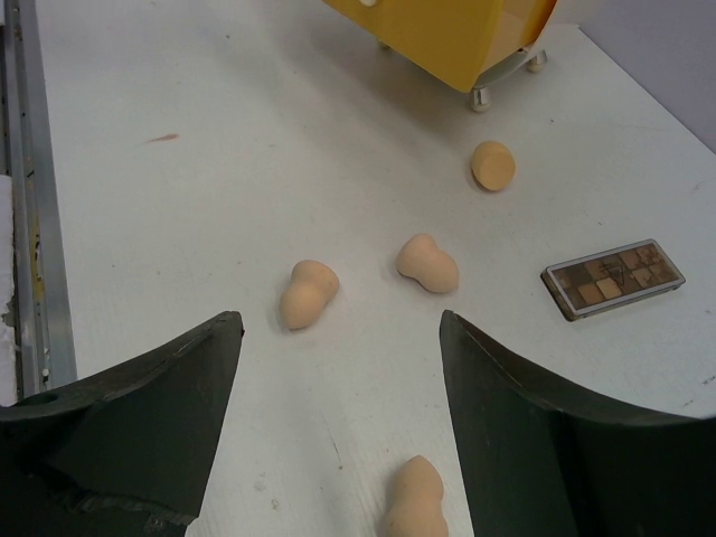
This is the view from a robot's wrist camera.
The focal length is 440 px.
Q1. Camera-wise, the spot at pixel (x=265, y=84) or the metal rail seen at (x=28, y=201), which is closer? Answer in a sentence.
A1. When the spot at pixel (x=265, y=84) and the metal rail seen at (x=28, y=201) are compared by distance to the camera, the closer is the metal rail seen at (x=28, y=201).

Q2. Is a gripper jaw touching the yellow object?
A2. No, neither jaw is touching the yellow object.

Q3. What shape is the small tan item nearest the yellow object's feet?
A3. Round, like a short disc.

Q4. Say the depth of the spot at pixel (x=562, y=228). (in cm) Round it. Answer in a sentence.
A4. Relative to the camera, the spot at pixel (x=562, y=228) sits at a depth of 43cm.

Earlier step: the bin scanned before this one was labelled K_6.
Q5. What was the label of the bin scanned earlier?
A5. K_6

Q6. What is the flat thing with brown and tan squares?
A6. It looks like a makeup palette with a clear lid.

